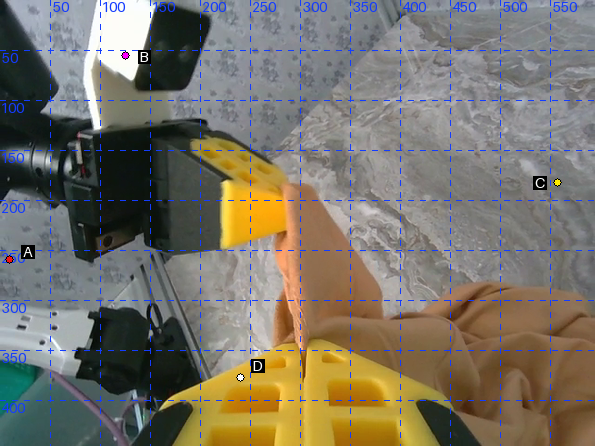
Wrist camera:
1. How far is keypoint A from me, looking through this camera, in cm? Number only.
62.8
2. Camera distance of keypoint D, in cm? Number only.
7.3
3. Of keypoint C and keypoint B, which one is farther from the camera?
keypoint C
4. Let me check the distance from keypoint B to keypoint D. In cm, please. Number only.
15.2
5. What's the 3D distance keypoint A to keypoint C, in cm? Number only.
82.2
